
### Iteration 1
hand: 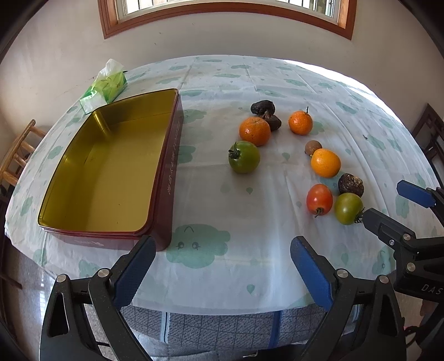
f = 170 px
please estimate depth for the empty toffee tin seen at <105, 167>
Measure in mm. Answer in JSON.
{"answer_mm": 211}


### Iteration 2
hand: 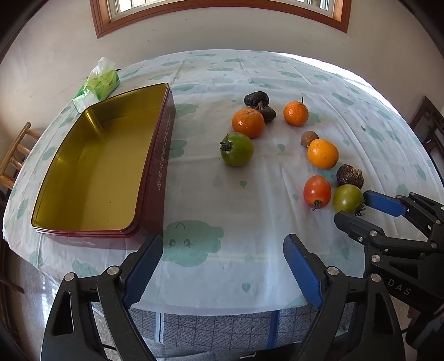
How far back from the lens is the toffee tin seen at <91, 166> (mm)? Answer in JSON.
{"answer_mm": 200}

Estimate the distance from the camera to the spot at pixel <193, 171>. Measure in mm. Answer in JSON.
{"answer_mm": 189}

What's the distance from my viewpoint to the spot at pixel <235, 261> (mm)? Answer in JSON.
{"answer_mm": 138}

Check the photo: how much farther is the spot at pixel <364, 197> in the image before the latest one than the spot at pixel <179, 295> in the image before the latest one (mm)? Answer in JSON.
{"answer_mm": 50}


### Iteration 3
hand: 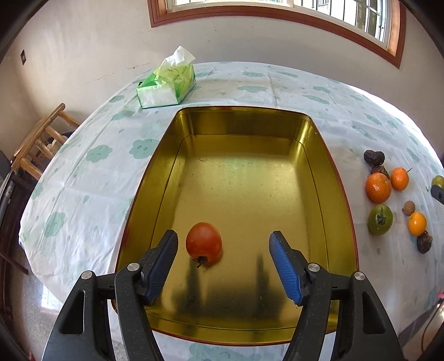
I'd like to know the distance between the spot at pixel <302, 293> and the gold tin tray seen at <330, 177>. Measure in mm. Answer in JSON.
{"answer_mm": 126}

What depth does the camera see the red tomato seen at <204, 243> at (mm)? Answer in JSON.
{"answer_mm": 127}

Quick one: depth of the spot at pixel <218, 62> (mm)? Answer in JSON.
{"answer_mm": 494}

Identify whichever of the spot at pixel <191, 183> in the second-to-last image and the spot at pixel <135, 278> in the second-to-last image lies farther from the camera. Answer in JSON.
{"answer": "spot at pixel <191, 183> in the second-to-last image"}


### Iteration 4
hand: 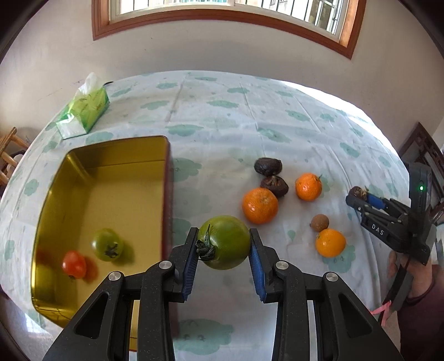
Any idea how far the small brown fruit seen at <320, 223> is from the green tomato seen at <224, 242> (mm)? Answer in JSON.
{"answer_mm": 150}

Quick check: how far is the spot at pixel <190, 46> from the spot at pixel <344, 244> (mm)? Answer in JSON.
{"answer_mm": 976}

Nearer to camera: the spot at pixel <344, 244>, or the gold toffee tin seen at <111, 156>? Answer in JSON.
{"answer": "spot at pixel <344, 244>"}

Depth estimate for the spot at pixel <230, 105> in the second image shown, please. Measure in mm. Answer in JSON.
{"answer_mm": 260}


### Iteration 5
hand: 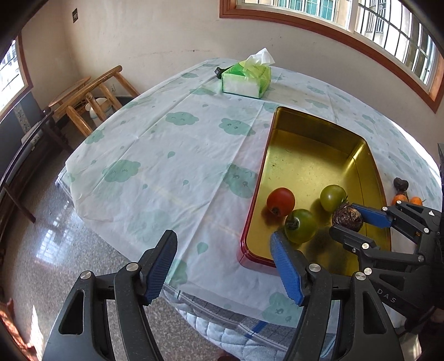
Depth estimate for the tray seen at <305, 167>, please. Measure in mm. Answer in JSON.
{"answer_mm": 233}

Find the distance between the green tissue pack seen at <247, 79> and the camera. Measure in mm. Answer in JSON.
{"answer_mm": 319}

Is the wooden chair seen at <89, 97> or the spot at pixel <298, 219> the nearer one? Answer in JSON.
{"answer": "spot at pixel <298, 219>"}


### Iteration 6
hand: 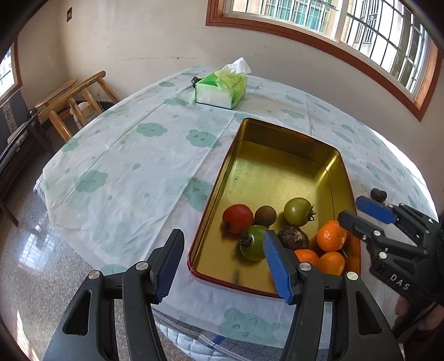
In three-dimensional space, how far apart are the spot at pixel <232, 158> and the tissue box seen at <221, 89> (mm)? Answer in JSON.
{"answer_mm": 189}

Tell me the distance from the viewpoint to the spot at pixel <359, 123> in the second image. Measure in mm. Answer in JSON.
{"answer_mm": 253}

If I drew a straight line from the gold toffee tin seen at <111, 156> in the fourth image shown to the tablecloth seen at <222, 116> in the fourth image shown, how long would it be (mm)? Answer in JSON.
{"answer_mm": 219}

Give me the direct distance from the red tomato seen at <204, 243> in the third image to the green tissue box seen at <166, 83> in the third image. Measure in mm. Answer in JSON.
{"answer_mm": 298}

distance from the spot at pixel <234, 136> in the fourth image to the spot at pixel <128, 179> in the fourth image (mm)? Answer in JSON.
{"answer_mm": 185}

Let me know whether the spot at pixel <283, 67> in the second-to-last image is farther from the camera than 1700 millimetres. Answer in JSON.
{"answer": false}

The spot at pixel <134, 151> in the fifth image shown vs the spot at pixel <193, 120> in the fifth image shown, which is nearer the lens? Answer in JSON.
{"answer": "spot at pixel <134, 151> in the fifth image shown"}

